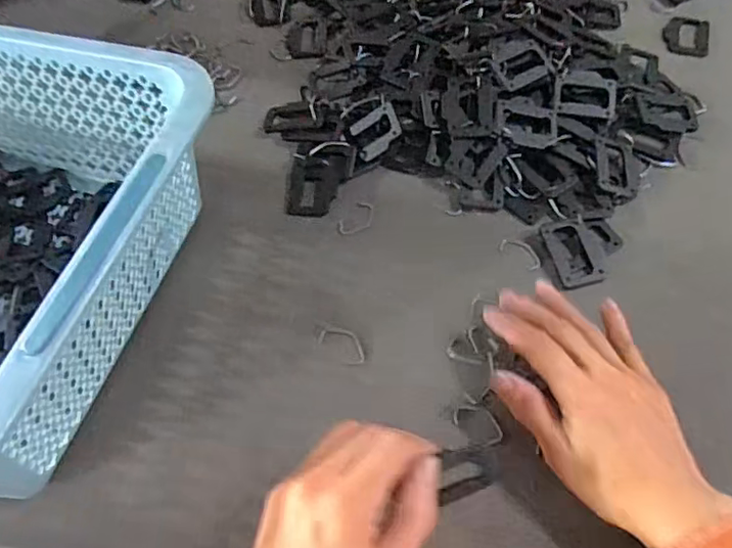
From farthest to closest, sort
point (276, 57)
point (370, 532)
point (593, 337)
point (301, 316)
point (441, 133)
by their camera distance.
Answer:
1. point (276, 57)
2. point (441, 133)
3. point (301, 316)
4. point (593, 337)
5. point (370, 532)

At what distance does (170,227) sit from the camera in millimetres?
422

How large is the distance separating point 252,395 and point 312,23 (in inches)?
15.28

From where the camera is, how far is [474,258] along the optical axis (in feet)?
1.44

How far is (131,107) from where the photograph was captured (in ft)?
1.40

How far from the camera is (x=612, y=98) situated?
489mm

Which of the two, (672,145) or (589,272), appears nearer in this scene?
(589,272)

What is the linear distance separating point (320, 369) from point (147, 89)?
223mm

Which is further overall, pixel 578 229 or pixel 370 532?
pixel 578 229

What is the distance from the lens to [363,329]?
0.41 metres

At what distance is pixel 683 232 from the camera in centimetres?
45.4

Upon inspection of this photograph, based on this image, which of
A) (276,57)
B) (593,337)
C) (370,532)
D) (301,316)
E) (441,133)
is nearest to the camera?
(370,532)

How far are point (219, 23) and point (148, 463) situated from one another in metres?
0.44

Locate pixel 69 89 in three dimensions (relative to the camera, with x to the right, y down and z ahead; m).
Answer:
(-0.214, -0.133, 0.432)

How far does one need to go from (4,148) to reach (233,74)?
0.677 feet

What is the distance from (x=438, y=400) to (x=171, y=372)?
6.82 inches

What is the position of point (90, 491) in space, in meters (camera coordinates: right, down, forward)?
(-0.165, 0.130, 0.359)

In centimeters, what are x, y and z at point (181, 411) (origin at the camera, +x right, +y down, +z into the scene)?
(-11.6, 8.6, 37.7)

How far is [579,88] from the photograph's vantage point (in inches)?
19.36

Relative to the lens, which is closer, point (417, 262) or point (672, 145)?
point (417, 262)

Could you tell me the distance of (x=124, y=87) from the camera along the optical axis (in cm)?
41.4

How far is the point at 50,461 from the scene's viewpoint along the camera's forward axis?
0.35 metres

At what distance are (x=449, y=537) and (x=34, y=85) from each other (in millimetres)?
418
